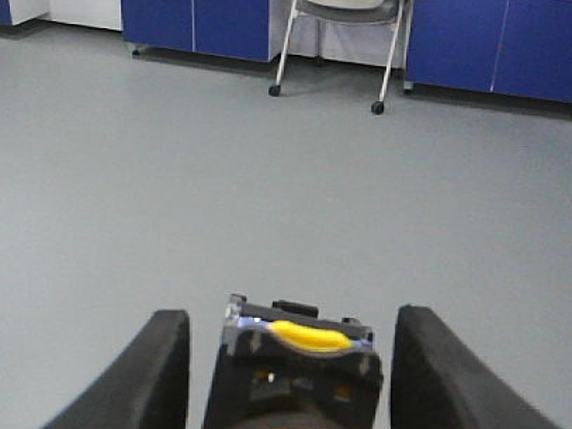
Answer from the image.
- Please report the distance between the lens and the spot at pixel [319, 80]. Report lengths in centimeters. Write numbers in words.
- Three hundred thirty-eight centimetres.
- How far are the spot at pixel [404, 414] and the spot at pixel [262, 148] from each other? Report lengths in centimeters. Write numbers in words.
- Two hundred fifty-six centimetres.
- Please determine how far apart the spot at pixel [99, 101] and the spot at pixel [557, 116] are. Report lengths in centimeters. Write numbers in words.
- Two hundred centimetres.
